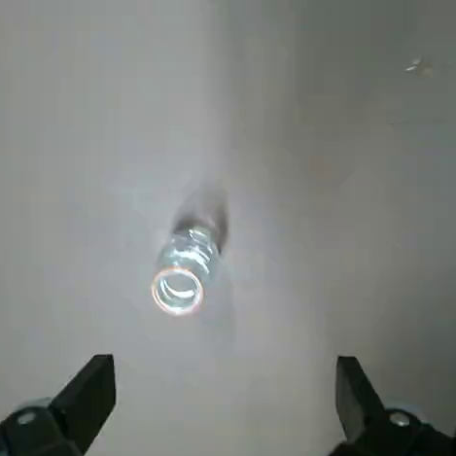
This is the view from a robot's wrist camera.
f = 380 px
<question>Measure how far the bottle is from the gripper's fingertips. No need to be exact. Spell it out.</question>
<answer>One hundred ninety-four millimetres.</answer>
